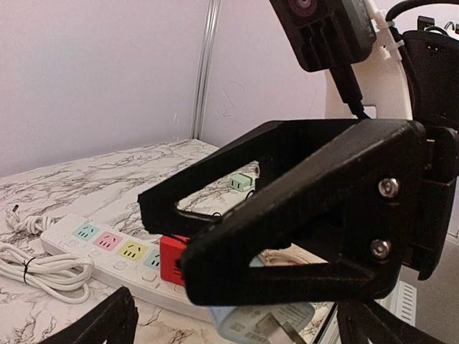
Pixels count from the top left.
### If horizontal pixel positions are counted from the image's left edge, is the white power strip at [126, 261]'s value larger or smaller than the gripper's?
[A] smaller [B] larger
[A]

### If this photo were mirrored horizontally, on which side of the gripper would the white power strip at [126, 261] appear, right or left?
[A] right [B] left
[A]

